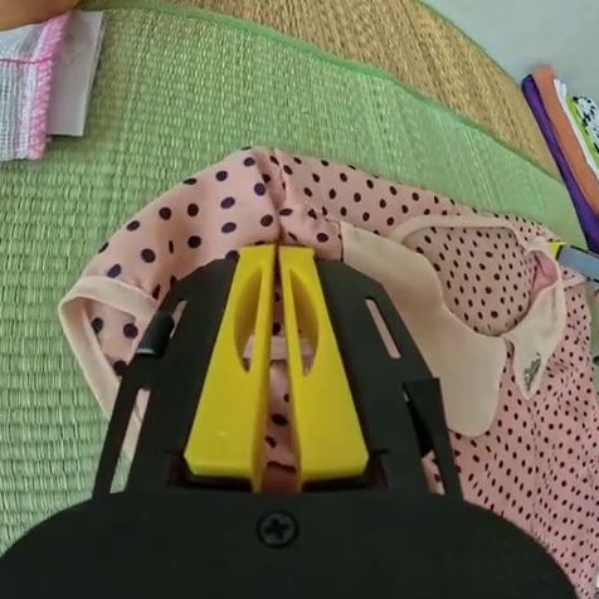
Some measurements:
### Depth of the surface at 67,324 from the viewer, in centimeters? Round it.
16 cm.

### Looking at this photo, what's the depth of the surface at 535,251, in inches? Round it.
Roughly 17 in.

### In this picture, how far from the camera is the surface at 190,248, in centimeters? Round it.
20 cm, roughly.

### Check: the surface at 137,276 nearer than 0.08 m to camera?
Nope

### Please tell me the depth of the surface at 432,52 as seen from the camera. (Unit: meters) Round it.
Looks like 0.49 m.

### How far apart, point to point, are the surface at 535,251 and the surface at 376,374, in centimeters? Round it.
They're about 48 cm apart.

